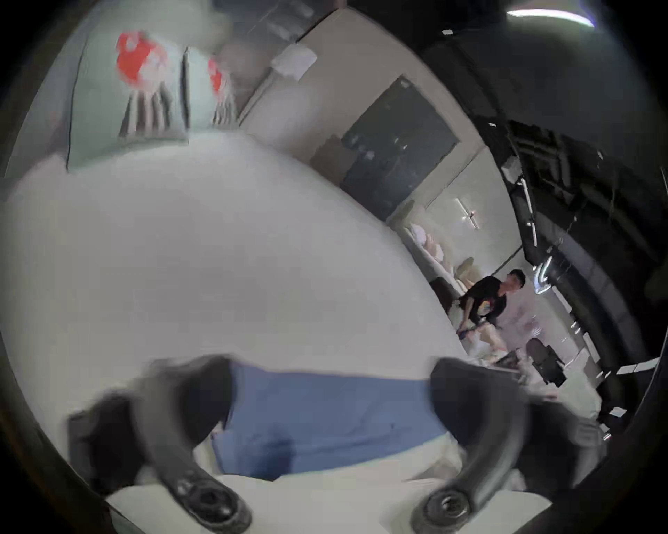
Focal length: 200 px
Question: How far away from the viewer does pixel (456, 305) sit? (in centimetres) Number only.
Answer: 167.0

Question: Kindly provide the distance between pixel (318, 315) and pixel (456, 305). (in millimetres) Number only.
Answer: 1839

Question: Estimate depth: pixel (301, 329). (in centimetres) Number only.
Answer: 27.8

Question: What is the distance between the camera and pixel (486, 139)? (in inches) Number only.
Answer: 94.3

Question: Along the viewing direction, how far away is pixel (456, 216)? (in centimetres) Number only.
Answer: 332.7

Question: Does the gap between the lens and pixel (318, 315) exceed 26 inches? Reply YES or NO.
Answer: NO.

